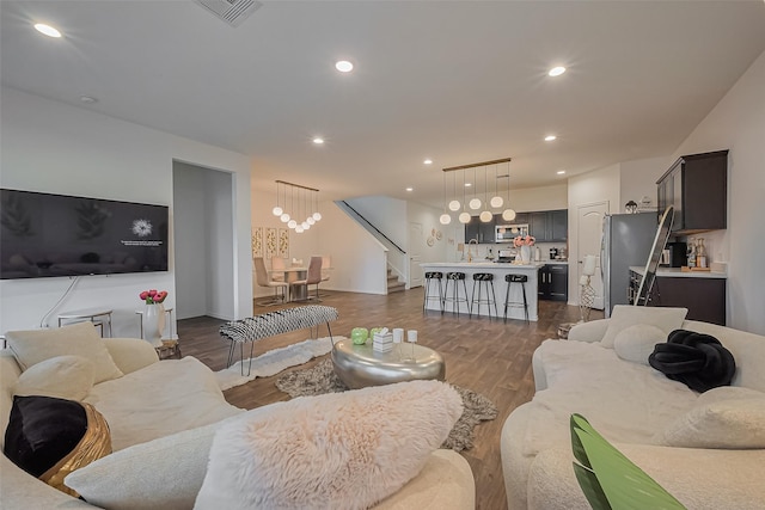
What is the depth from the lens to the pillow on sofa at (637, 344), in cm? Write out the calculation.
Edges: (650, 325), (624, 360)
Actual size parallel to the image plane ≈ 30.3 cm
Size in the image = sqrt((650 - 624)^2 + (360 - 325)^2) = 44 px
Focal length ≈ 310 px
Depth = focal length * actual size / size in the image = 310 * 30.3 / 44 = 213.5 cm
